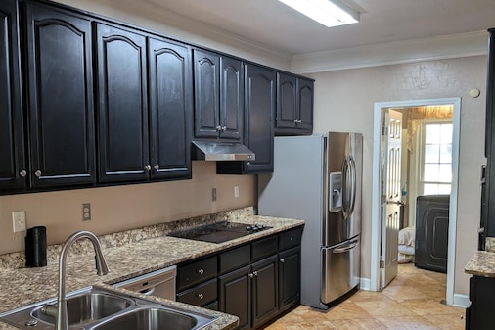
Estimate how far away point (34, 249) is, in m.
2.601
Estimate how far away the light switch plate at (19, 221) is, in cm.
261.9
